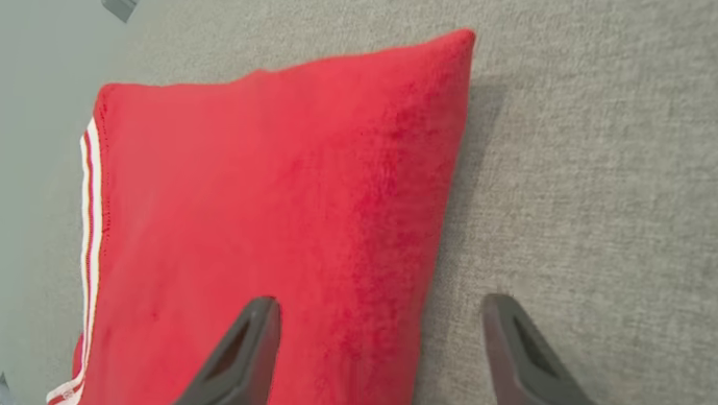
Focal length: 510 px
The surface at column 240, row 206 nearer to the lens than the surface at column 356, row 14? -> Yes.
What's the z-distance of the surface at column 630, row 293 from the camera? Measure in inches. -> 4.1 in.
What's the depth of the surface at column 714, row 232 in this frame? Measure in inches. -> 3.9 in.
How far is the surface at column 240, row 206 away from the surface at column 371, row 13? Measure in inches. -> 3.9 in.
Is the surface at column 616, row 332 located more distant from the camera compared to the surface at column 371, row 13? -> No.
